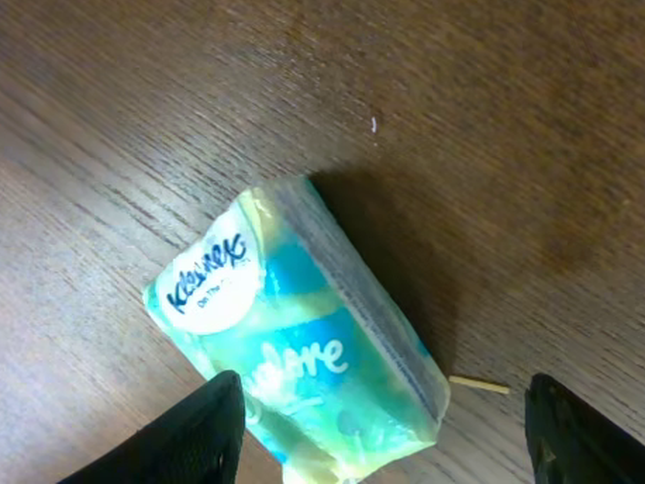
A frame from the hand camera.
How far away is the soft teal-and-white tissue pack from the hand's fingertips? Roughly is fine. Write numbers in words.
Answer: three centimetres
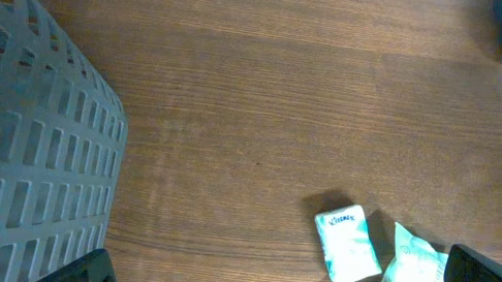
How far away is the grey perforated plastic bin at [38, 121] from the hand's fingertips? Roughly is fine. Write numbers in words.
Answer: twenty centimetres
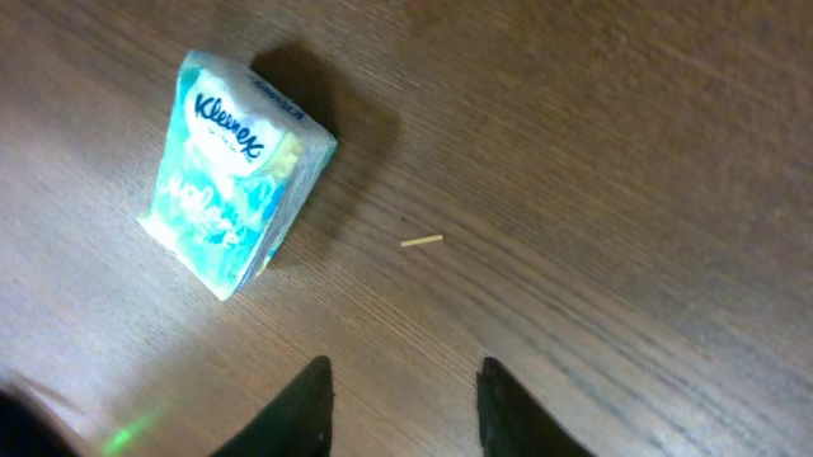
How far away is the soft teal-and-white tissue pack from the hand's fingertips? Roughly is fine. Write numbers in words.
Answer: eight centimetres
